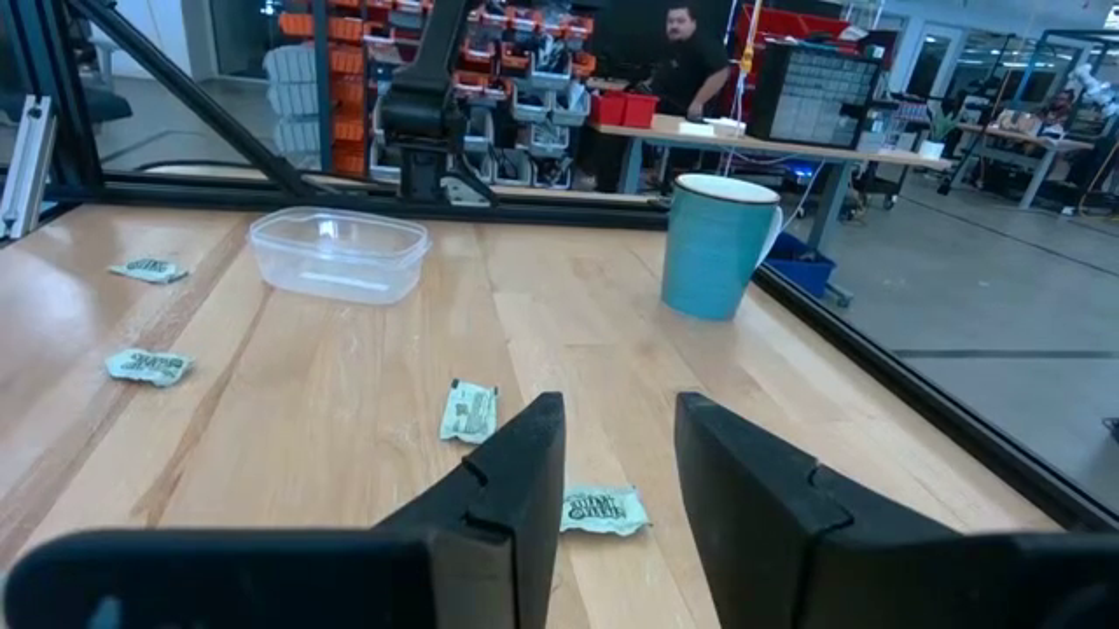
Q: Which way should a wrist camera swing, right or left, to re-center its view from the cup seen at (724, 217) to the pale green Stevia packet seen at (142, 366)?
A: Left.
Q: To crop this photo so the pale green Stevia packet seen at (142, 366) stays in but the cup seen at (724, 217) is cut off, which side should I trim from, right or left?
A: Right.
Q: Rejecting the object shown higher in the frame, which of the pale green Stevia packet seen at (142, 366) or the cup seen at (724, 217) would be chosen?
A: The pale green Stevia packet.
